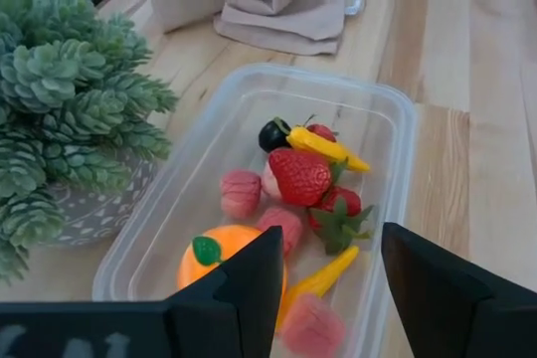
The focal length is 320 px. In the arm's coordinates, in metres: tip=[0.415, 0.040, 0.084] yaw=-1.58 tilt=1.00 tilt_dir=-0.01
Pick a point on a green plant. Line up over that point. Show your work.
Green plant: pixel (70, 100)
Spot straight below the gripper: (321, 296)
Gap right in the image ≈ -0.101 m
Gap up in the image ≈ 0.050 m
Image right, in the arm's axes = (cos(yaw), sin(yaw)) = (cos(-1.58), sin(-1.58)) = (-0.009, -1.000)
Image up, in the arm's axes = (-sin(yaw), cos(yaw)) = (1.000, -0.009)
Move = gap right × image right + gap up × image up = -0.101 × (-0.009, -1.000) + 0.050 × (1.000, -0.009) = (0.051, 0.101) m
Goal = tip + move = (0.415, 0.040) + (0.051, 0.101) = (0.466, 0.141) m
Length of the move = √(0.051² + 0.101²) = 0.113 m
Lined up to begin with (within 0.02 m)? 0.113 ≥ 0.02, so no
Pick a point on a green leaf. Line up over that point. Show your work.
Green leaf: pixel (206, 248)
Spot straight below the gripper: (321, 296)
Gap right in the image ≈ -0.054 m
Gap up in the image ≈ 0.015 m
Image right, in the arm's axes = (cos(yaw), sin(yaw)) = (cos(-1.58), sin(-1.58)) = (-0.009, -1.000)
Image up, in the arm's axes = (-sin(yaw), cos(yaw)) = (1.000, -0.009)
Move = gap right × image right + gap up × image up = -0.054 × (-0.009, -1.000) + 0.015 × (1.000, -0.009) = (0.015, 0.054) m
Goal = tip + move = (0.415, 0.040) + (0.015, 0.054) = (0.430, 0.094) m
Length of the move = √(0.015² + 0.054²) = 0.056 m
Lined up to begin with (within 0.02 m)? 0.056 ≥ 0.02, so no
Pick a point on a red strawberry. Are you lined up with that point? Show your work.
Red strawberry: pixel (301, 172)
Spot straight below the gripper: (321, 296)
Gap right in the image ≈ -0.010 m
Gap up in the image ≈ 0.060 m
Image right, in the arm's axes = (cos(yaw), sin(yaw)) = (cos(-1.58), sin(-1.58)) = (-0.009, -1.000)
Image up, in the arm's axes = (-sin(yaw), cos(yaw)) = (1.000, -0.009)
Move = gap right × image right + gap up × image up = -0.010 × (-0.009, -1.000) + 0.060 × (1.000, -0.009) = (0.060, 0.009) m
Goal = tip + move = (0.415, 0.040) + (0.060, 0.009) = (0.475, 0.049) m
Length of the move = √(0.060² + 0.009²) = 0.061 m
Lined up (within 0.02 m)? 0.061 ≥ 0.02, so no
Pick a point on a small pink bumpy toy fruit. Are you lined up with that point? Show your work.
Small pink bumpy toy fruit: pixel (242, 180)
Spot straight below the gripper: (321, 296)
Gap right in the image ≈ -0.046 m
Gap up in the image ≈ 0.069 m
Image right, in the arm's axes = (cos(yaw), sin(yaw)) = (cos(-1.58), sin(-1.58)) = (-0.009, -1.000)
Image up, in the arm's axes = (-sin(yaw), cos(yaw)) = (1.000, -0.009)
Move = gap right × image right + gap up × image up = -0.046 × (-0.009, -1.000) + 0.069 × (1.000, -0.009) = (0.069, 0.045) m
Goal = tip + move = (0.415, 0.040) + (0.069, 0.045) = (0.484, 0.085) m
Length of the move = √(0.069² + 0.045²) = 0.082 m
Lined up (within 0.02 m)? 0.082 ≥ 0.02, so no
